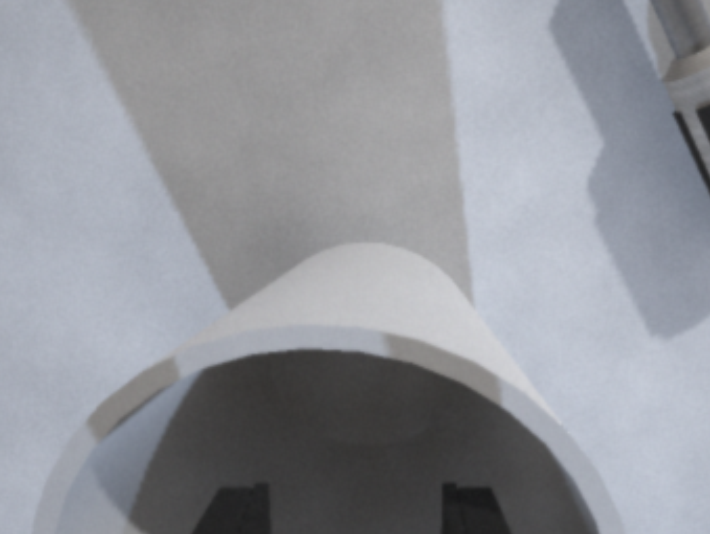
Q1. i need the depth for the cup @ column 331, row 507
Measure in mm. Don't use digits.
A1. One hundred sixty-one millimetres.

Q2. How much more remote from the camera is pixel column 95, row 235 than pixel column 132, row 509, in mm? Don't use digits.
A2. Sixty-one millimetres.

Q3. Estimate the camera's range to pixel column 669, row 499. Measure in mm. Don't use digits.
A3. One hundred eighty-five millimetres.

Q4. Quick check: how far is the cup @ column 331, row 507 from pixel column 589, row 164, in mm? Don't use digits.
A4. Ninety-eight millimetres.

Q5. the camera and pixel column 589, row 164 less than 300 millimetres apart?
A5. Yep.

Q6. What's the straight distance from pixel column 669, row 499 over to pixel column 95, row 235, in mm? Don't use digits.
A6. One hundred sixty-one millimetres.

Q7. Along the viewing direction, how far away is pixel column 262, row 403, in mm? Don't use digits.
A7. One hundred seventy-two millimetres.

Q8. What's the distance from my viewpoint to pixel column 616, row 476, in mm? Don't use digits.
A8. One hundred eighty-four millimetres.

